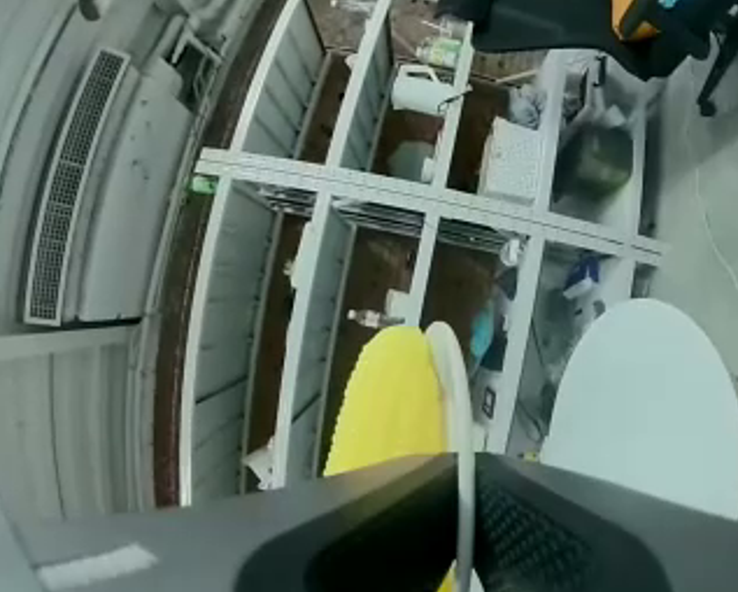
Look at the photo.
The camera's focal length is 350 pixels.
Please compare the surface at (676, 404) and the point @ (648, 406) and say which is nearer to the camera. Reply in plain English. Of the surface at (676, 404) and the point @ (648, 406), the one in front from the camera's view is the surface at (676, 404).
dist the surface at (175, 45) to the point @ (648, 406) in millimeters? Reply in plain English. The actual distance between the surface at (175, 45) and the point @ (648, 406) is close to 2528mm.
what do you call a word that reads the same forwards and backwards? a word like that is called a palindrome.
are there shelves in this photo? yes, there are
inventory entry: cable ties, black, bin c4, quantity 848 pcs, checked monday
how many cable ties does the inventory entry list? the entry lists 848 pcs of cable ties.
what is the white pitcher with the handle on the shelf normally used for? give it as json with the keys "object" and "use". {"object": "white pitcher", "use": "holding and pouring liquids"}
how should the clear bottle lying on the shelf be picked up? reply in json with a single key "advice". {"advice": "grip it gently around the middle so it doesn't get crushed or roll away"}
